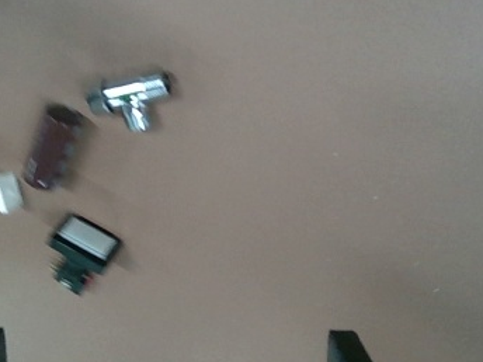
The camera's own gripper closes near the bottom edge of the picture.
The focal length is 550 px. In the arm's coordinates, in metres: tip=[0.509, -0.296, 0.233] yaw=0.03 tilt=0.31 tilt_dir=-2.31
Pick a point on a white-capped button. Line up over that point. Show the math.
White-capped button: at (84, 250)
Spot straight below the gripper: (259, 139)
Gap right in the image ≈ -0.131 m
Gap up in the image ≈ -0.086 m
Image right, in the arm's axes = (cos(yaw), sin(yaw)) = (cos(0.03), sin(0.03)) = (1.000, 0.030)
Image up, in the arm's axes = (-sin(yaw), cos(yaw)) = (-0.030, 1.000)
Move = gap right * image right + gap up * image up = -0.131 * (1.000, 0.030) + (-0.086) * (-0.030, 1.000) = (-0.128, -0.090) m
Goal = tip + move = (0.509, -0.296) + (-0.128, -0.090) = (0.381, -0.386) m
Distance to move = sqrt((-0.128)^2 + (-0.090)^2) = 0.156 m
Lined up before the move (within 0.02 m)? 0.156 >= 0.02, so no
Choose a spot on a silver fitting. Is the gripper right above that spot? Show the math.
Silver fitting: at (131, 97)
Spot straight below the gripper: (259, 139)
Gap right in the image ≈ -0.087 m
Gap up in the image ≈ 0.033 m
Image right, in the arm's axes = (cos(yaw), sin(yaw)) = (cos(0.03), sin(0.03)) = (1.000, 0.030)
Image up, in the arm's axes = (-sin(yaw), cos(yaw)) = (-0.030, 1.000)
Move = gap right * image right + gap up * image up = -0.087 * (1.000, 0.030) + 0.033 * (-0.030, 1.000) = (-0.088, 0.030) m
Goal = tip + move = (0.509, -0.296) + (-0.088, 0.030) = (0.421, -0.266) m
Distance to move = sqrt((-0.088)^2 + 0.030^2) = 0.093 m
Lined up (within 0.02 m)? 0.093 >= 0.02, so no
